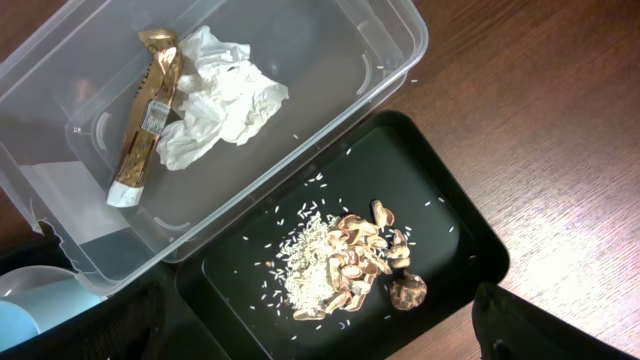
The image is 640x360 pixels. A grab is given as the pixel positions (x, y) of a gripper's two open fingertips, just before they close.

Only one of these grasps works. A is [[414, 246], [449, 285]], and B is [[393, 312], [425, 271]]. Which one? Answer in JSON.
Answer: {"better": "B", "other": "misses"}

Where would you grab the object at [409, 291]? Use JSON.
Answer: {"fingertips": [[388, 273], [424, 307]]}

